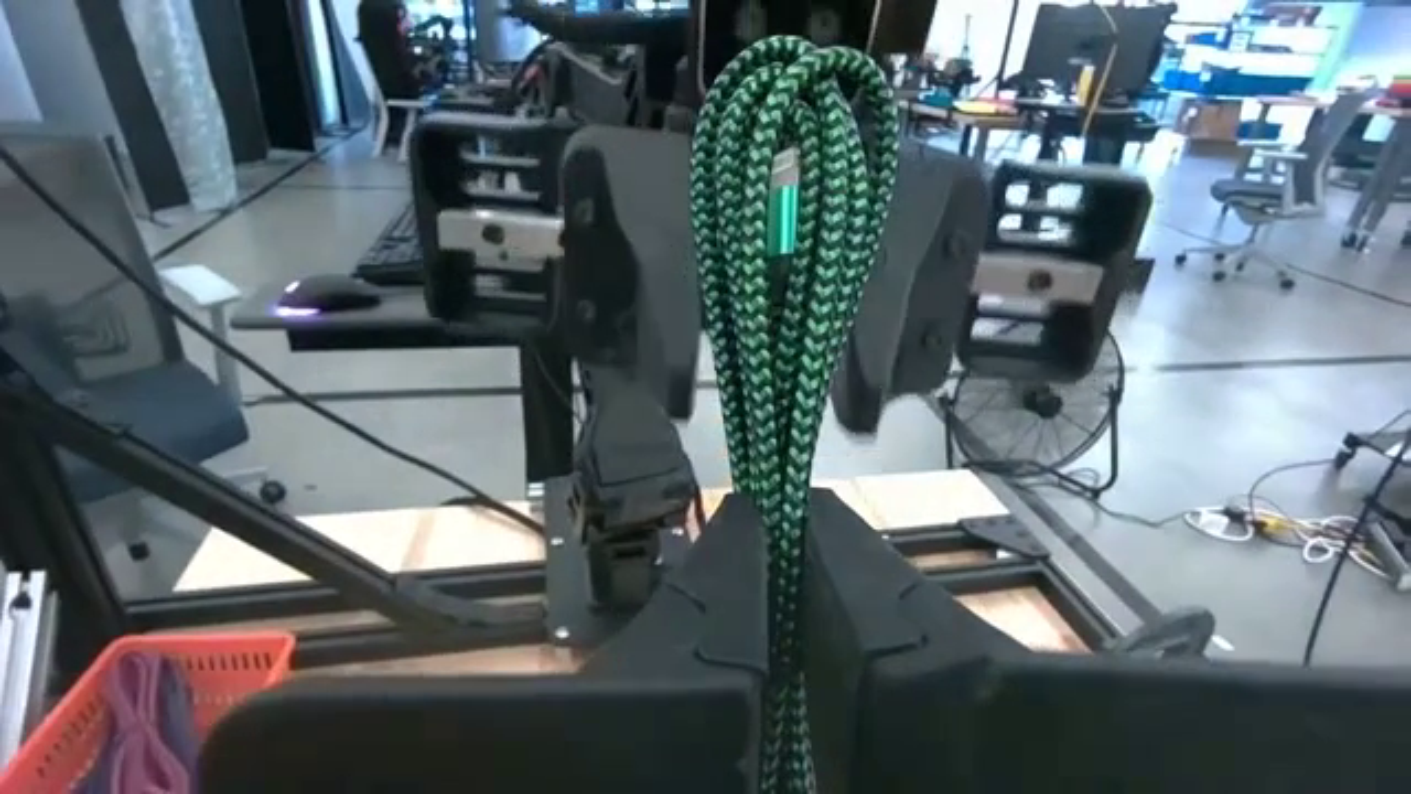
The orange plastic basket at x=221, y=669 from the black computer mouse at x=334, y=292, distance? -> 59.5 centimetres.
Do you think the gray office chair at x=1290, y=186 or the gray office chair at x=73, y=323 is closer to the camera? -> The gray office chair at x=73, y=323.
